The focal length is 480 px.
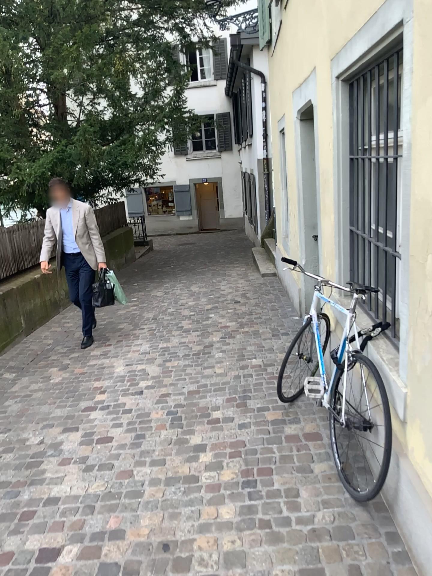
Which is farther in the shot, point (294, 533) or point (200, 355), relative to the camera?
point (200, 355)

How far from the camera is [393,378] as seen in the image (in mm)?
2070

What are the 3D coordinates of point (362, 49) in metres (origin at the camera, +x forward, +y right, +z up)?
(2.20, 0.68, 1.07)

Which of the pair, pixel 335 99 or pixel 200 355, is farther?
pixel 200 355

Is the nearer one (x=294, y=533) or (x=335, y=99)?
(x=294, y=533)

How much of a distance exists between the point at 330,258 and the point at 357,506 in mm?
1666

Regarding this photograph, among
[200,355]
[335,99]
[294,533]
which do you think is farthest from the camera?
[200,355]

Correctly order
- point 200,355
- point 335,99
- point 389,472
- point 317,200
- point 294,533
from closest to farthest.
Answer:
1. point 294,533
2. point 389,472
3. point 335,99
4. point 317,200
5. point 200,355

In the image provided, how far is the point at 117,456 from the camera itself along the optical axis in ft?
9.55

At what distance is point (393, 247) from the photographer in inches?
91.0

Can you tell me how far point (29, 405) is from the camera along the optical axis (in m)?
3.84

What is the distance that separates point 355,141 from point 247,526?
208cm

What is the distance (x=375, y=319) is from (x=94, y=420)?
2.08 meters

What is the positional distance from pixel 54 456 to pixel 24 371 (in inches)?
73.0

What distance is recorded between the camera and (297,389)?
11.4 feet

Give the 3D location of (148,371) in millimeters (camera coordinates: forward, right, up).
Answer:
(4305, -600, -808)

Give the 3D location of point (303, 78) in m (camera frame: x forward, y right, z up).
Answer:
(3.99, 0.74, 1.70)

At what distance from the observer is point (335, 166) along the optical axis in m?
3.12

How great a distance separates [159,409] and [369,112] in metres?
2.39

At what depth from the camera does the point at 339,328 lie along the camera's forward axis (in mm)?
3312

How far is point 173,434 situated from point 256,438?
0.56 m

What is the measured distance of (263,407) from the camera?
3.30 meters

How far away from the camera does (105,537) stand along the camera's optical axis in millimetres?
2209
